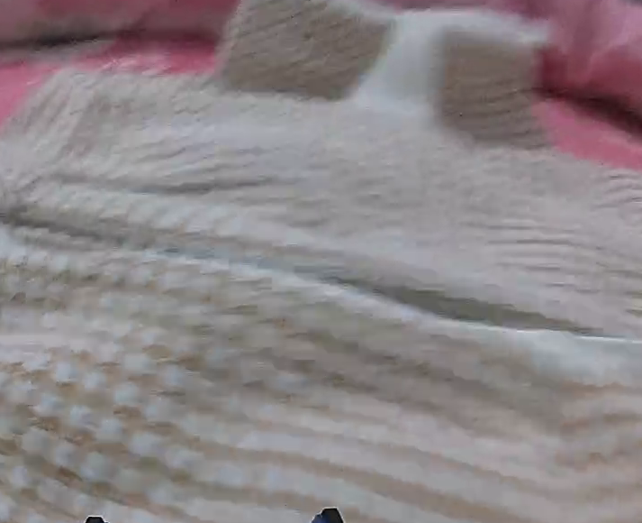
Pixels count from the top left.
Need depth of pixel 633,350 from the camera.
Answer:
That's 20.1cm.
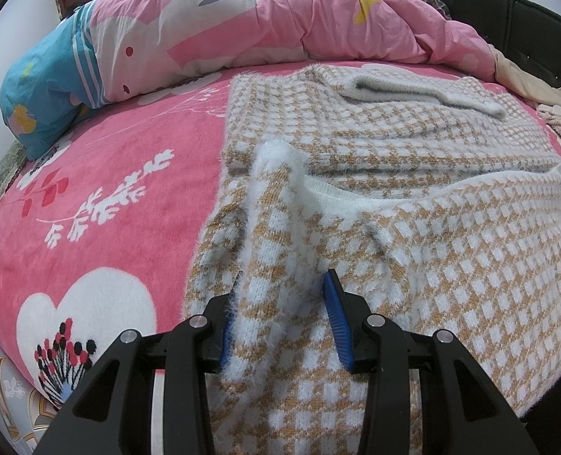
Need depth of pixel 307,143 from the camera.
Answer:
That's 14.1cm.
